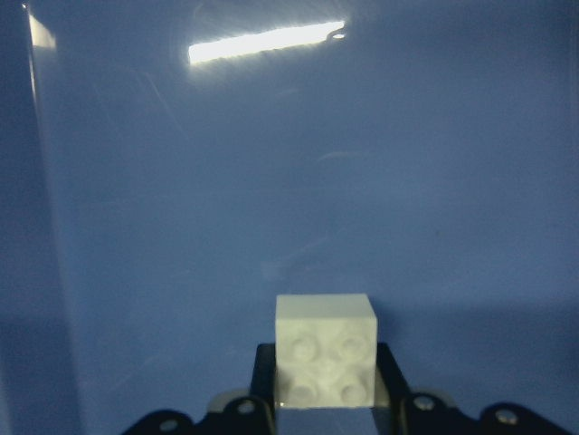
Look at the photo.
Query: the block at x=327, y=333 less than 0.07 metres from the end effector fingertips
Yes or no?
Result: yes
